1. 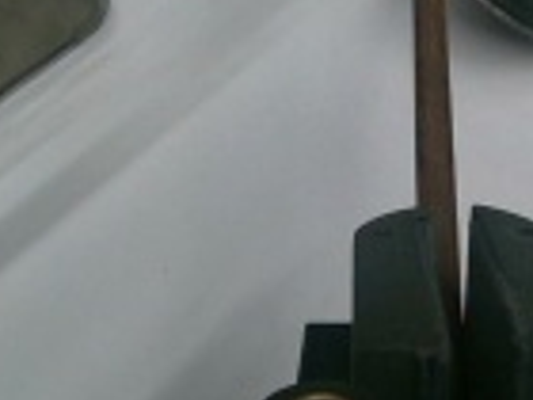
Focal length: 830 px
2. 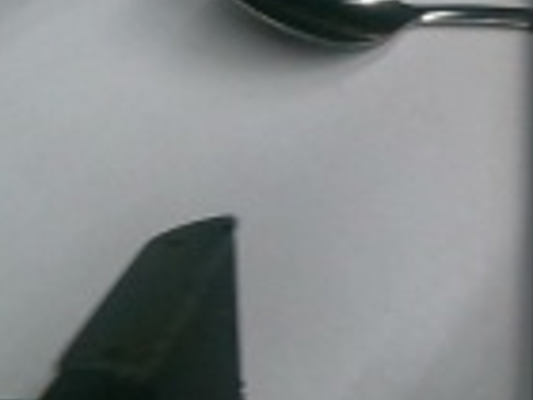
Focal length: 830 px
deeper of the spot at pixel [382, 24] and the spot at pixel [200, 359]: spot at pixel [382, 24]
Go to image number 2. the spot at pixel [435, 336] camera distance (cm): 14.4
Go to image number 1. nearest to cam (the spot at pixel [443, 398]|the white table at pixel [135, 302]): spot at pixel [443, 398]
